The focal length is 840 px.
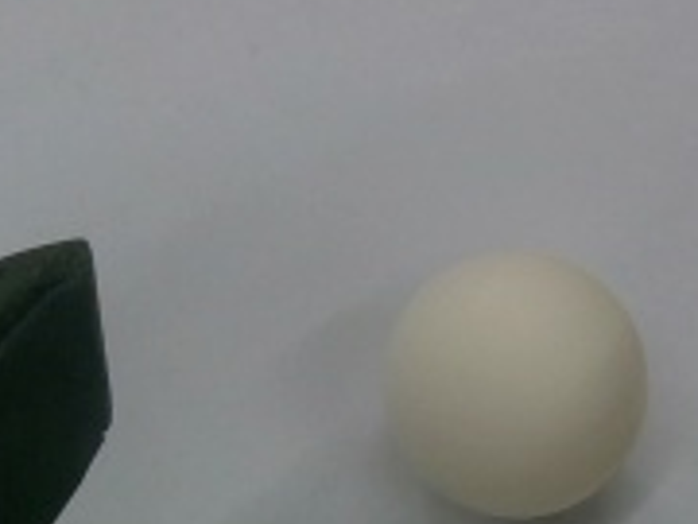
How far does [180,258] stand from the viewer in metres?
0.17

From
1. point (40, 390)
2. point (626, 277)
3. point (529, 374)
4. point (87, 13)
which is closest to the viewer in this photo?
point (40, 390)

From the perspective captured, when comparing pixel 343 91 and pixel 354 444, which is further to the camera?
pixel 343 91

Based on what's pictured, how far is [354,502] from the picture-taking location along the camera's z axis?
0.14 m

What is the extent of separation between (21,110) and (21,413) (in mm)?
136

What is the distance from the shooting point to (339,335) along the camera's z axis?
15.6 centimetres

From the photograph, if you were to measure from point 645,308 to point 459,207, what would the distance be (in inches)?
1.71

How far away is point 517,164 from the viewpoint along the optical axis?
0.612 ft

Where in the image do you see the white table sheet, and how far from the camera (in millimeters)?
[680, 5], 232 millimeters

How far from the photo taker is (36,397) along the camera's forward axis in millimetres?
75

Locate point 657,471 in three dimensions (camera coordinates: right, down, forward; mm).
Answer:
(52, 35, 139)

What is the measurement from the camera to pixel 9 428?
0.234 ft

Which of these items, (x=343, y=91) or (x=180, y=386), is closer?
(x=180, y=386)

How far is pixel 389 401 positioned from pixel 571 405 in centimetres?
2.6

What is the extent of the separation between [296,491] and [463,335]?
4.2 cm

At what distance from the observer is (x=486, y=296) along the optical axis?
115 millimetres

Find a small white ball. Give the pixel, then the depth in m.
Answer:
[517, 382], 0.111 m

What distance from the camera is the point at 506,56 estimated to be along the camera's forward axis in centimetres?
21.3

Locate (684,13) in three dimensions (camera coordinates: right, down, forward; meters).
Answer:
(0.096, -0.071, 0.229)
